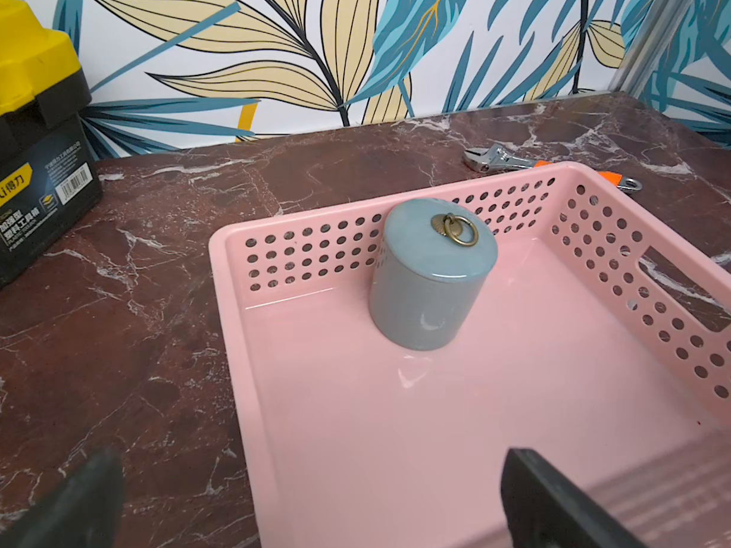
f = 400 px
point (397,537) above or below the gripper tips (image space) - below
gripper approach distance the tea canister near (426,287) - 164 millimeters
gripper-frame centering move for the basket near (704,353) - right by 284 millimeters; down by 111 millimeters
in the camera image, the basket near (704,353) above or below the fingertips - above
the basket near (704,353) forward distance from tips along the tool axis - 160 millimeters
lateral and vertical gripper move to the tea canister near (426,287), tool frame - right by 77 millimeters; down by 60 millimeters
